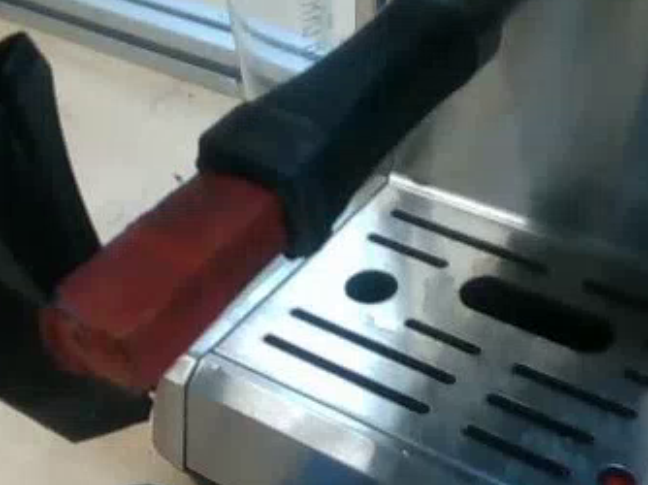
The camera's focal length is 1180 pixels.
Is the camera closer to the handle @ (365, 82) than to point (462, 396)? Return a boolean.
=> true
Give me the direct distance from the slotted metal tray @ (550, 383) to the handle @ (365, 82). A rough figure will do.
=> 156 mm
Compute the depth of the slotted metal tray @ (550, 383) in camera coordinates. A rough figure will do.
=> 375 mm
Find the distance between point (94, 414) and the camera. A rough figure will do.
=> 243 mm
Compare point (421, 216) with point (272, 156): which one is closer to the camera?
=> point (272, 156)
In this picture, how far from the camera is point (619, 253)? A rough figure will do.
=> 415 mm
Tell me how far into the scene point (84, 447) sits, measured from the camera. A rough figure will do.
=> 447 mm
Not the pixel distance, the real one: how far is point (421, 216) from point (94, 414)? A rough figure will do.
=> 222 mm
